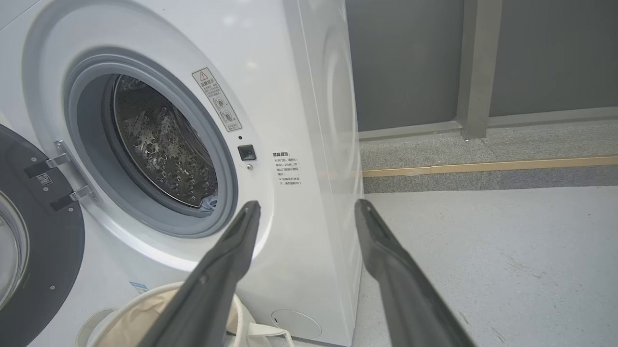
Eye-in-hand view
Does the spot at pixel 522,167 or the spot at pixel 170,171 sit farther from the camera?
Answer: The spot at pixel 522,167
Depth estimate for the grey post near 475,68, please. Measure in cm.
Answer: 90.9 cm
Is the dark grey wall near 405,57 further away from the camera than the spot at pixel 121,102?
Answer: Yes
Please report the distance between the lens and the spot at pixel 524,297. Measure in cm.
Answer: 53.3 cm
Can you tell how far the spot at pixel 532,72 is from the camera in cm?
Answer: 92.7 cm
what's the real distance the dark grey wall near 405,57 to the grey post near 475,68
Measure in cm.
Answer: 27.5 cm
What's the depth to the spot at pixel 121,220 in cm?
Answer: 51.0 cm
